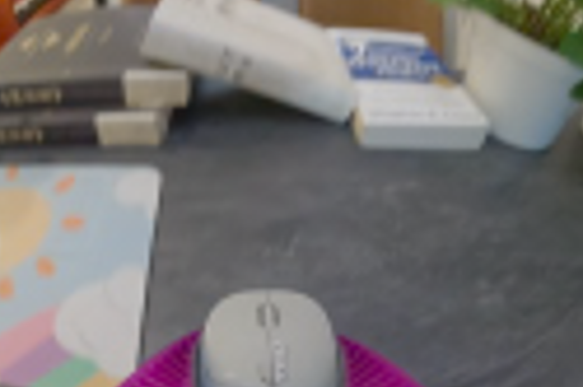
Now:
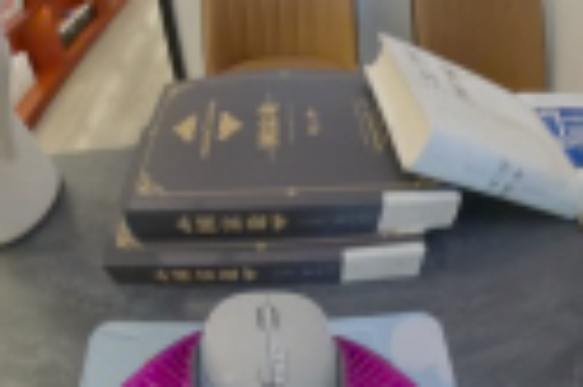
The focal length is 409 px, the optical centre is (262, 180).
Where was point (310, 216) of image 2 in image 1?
[76, 90]
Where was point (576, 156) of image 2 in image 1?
[362, 71]
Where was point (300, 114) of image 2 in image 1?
[101, 30]
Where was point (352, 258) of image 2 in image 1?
[102, 122]
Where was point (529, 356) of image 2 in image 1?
[240, 214]
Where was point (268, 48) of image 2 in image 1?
hidden
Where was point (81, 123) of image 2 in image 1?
hidden
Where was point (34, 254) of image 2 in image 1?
out of view
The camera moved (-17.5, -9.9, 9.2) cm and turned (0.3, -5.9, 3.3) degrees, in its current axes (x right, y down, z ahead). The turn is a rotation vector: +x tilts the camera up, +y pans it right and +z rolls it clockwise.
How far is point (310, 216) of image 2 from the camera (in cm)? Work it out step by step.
Match in image 1: (76, 90)
Lens distortion: too large to triangulate
Depth ~ 27.4 cm
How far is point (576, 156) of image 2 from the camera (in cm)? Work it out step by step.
Match in image 1: (362, 71)
Lens distortion: too large to triangulate
Depth ~ 32.6 cm
